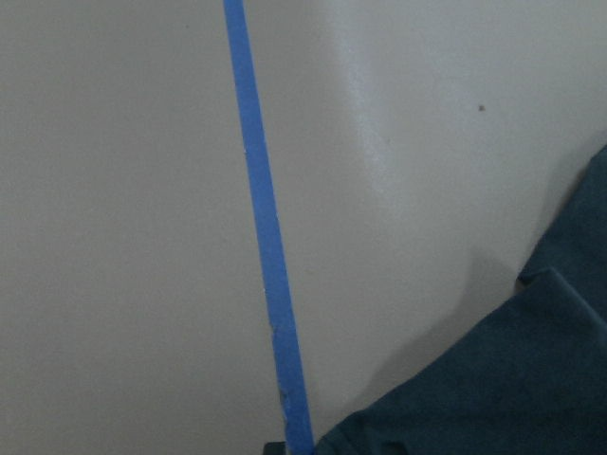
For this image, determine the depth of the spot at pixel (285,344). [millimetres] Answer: 172 millimetres
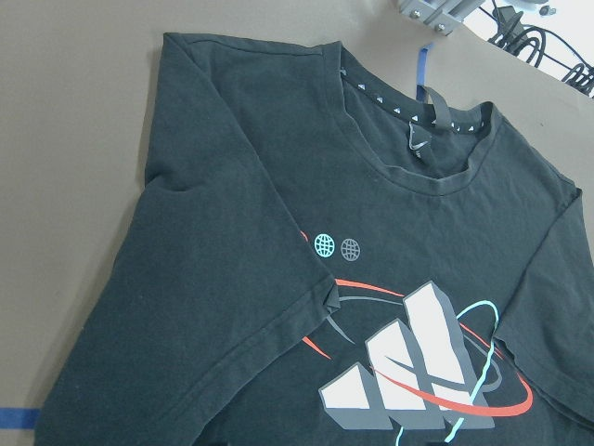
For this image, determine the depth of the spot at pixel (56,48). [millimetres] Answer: 271 millimetres
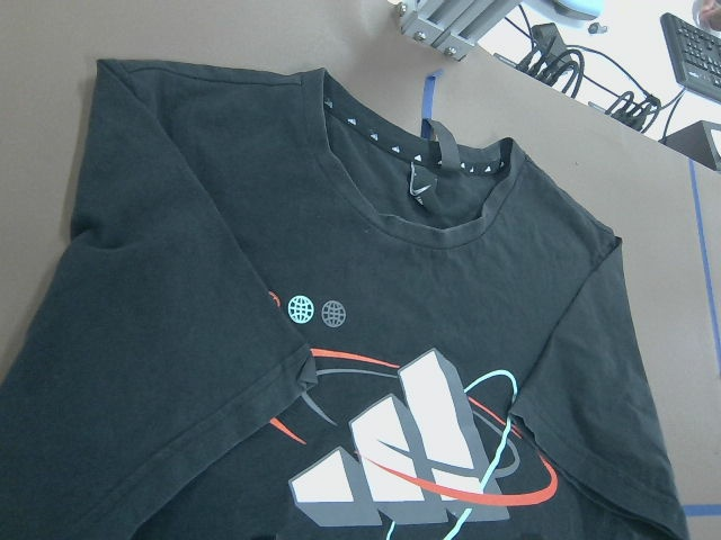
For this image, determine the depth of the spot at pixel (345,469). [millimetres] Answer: 322 millimetres
